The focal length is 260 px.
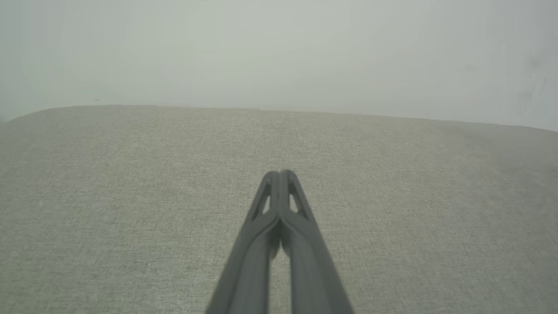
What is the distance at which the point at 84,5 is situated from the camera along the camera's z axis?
52.4 cm

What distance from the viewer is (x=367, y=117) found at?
0.468 metres

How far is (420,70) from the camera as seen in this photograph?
63.2 cm

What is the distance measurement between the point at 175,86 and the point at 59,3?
261 millimetres

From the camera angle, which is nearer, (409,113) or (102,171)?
(102,171)

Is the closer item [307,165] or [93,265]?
[93,265]

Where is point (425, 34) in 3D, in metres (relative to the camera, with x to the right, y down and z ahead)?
(0.340, -0.285, 0.587)

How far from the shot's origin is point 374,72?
0.629 m

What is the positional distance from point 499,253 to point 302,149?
23.1 cm

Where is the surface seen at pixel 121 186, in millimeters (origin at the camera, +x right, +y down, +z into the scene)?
(-158, 29, 268)

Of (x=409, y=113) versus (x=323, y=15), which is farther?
(x=409, y=113)

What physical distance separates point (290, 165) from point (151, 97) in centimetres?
47.8

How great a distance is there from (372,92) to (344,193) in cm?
46.6

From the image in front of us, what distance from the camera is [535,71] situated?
2.126 ft

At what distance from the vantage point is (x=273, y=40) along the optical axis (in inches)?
22.71

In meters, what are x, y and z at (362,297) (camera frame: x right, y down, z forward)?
(0.062, 0.104, 0.189)

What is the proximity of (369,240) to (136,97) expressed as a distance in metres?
0.624

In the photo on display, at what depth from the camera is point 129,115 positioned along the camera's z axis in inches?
16.58

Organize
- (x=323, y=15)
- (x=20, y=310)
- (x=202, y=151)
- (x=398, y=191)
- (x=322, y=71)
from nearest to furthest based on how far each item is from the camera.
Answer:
(x=20, y=310), (x=398, y=191), (x=202, y=151), (x=323, y=15), (x=322, y=71)

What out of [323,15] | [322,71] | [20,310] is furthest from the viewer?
[322,71]

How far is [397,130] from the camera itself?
0.422 m

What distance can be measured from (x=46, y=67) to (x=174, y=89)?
27.9 cm

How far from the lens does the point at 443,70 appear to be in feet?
2.086
